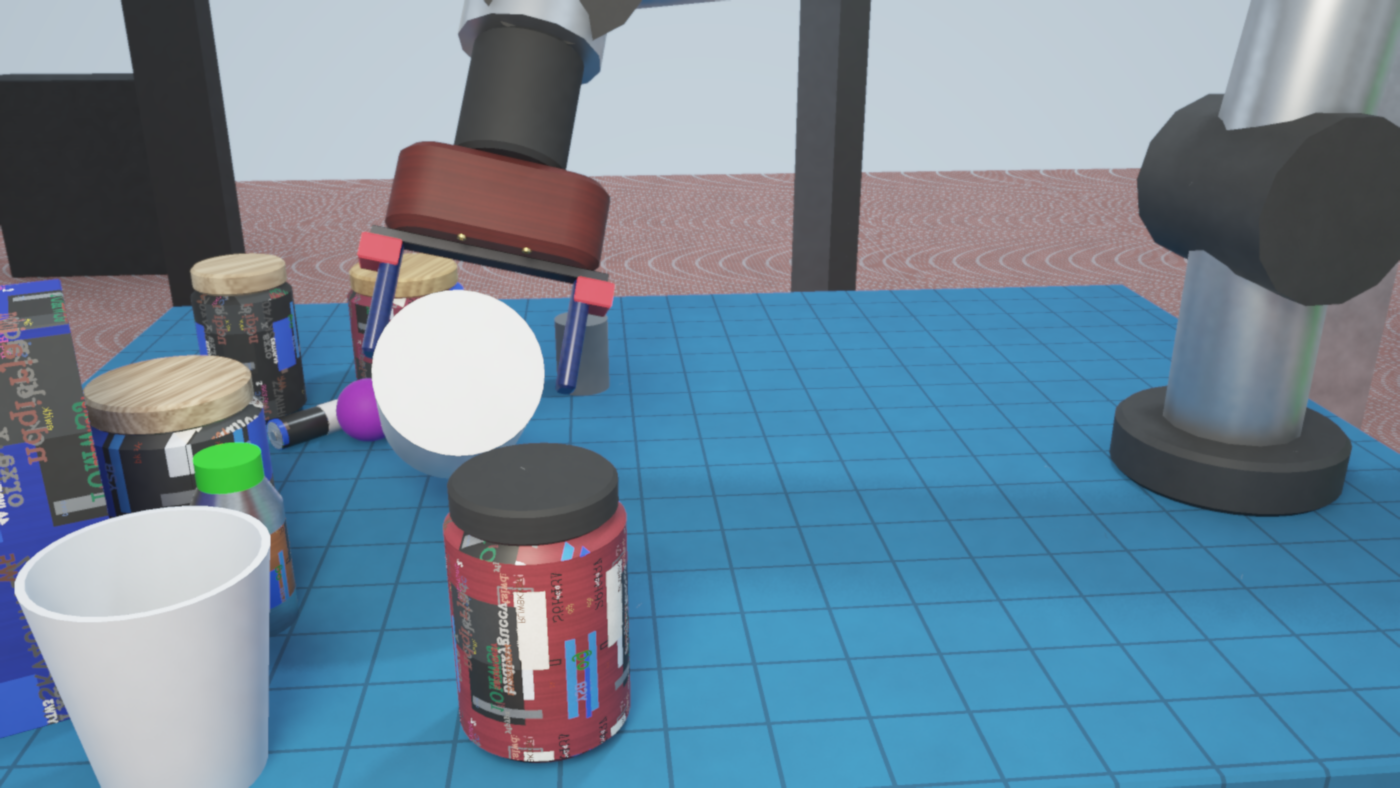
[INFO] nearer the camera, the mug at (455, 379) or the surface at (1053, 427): The mug at (455, 379)
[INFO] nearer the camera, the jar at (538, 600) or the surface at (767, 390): The jar at (538, 600)
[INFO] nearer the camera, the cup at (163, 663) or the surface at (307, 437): The cup at (163, 663)
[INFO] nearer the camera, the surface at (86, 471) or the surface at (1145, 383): The surface at (86, 471)
